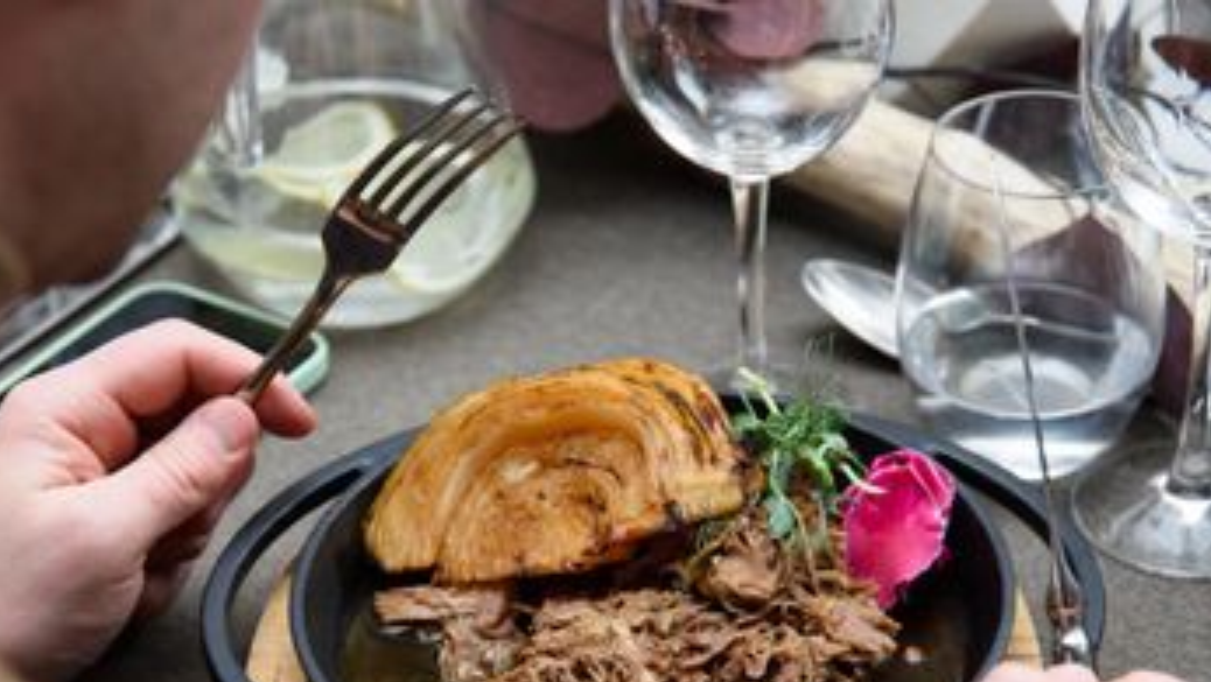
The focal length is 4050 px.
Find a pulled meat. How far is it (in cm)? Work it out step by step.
Location: (666, 662)
Edge pixels: (446, 676), (894, 645)
Apparent size = sqrt((894 - 446)**2 + (676 - 645)**2) = 449 px
Real size ~ 11.9 cm
Depth = focal length * real size / apparent size = 4050 * 11.9 / 449 = 107.3 cm
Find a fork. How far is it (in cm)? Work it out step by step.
Location: (393, 208)
Edge pixels: (239, 396), (484, 99)
Apparent size = sqrt((484 - 239)**2 + (396 - 99)**2) = 385 px
Real size ~ 11.3 cm
Depth = focal length * real size / apparent size = 4050 * 11.3 / 385 = 118.9 cm
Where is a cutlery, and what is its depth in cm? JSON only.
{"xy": [1055, 540], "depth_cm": 108.4}
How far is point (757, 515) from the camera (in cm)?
110.1
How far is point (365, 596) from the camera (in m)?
1.134
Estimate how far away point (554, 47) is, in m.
1.349
